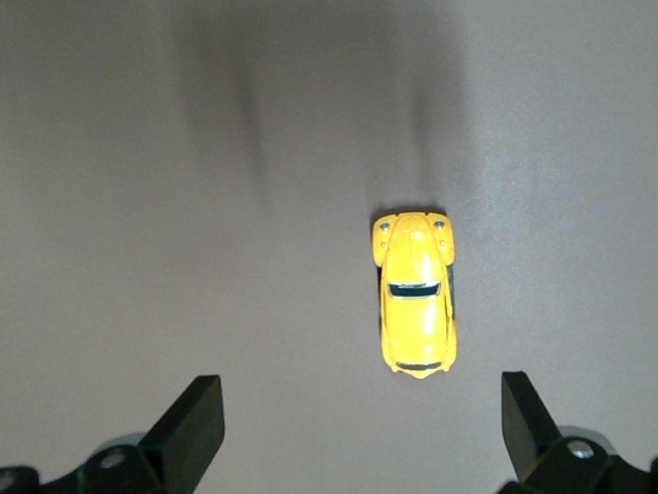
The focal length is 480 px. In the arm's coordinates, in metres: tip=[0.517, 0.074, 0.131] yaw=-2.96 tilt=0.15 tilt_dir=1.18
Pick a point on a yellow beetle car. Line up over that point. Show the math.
Yellow beetle car: at (412, 242)
Where the gripper would land: (386, 280)
Gap right in the picture ≈ 0.013 m
Gap up in the picture ≈ 0.020 m
Picture right, in the arm's axes = (cos(yaw), sin(yaw)) = (cos(-2.96), sin(-2.96)) = (-0.984, -0.181)
Picture up, in the arm's axes = (-sin(yaw), cos(yaw)) = (0.181, -0.984)
Move = gap right * picture right + gap up * picture up = 0.013 * (-0.984, -0.181) + 0.020 * (0.181, -0.984) = (-0.009, -0.022) m
Goal = tip + move = (0.517, 0.074) + (-0.009, -0.022) = (0.508, 0.052) m
Length of the move = sqrt((-0.009)^2 + (-0.022)^2) = 0.024 m
Already lined up (within 0.02 m)? 0.024 >= 0.02, so no
